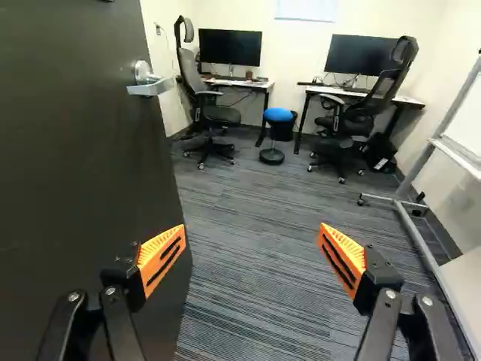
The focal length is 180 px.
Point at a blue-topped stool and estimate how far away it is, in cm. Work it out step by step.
Location: (281, 119)
Opposite edges: (270, 164), (281, 108)
Size in pixels = √((281 − 270)² + (164 − 108)²) = 57 px
Real size ≈ 61.3 cm
Depth = focal length × real size ÷ size in pixels = 180 × 61.3 ÷ 57 = 193.6 cm
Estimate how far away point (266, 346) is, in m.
0.818
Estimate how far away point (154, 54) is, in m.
1.808
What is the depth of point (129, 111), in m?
0.479
